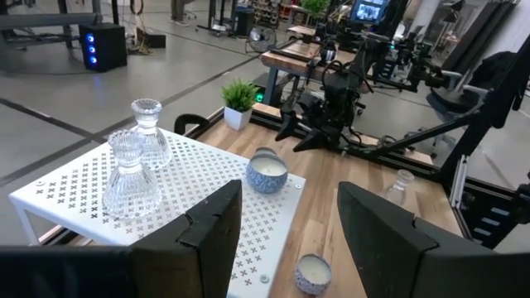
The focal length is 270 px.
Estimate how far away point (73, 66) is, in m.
3.19
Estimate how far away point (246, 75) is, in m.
3.99
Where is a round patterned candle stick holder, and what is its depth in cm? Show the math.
Pixel: (267, 172)
Opposite edges: (252, 157), (281, 187)
Size in pixels = √((281 − 252)² + (187 − 157)²) = 42 px
Actual size ≈ 6.2 cm
Distance from the camera = focal length × actual size / size in pixels = 270 × 6.2 / 42 = 39.9 cm
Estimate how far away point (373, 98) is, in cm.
400.8
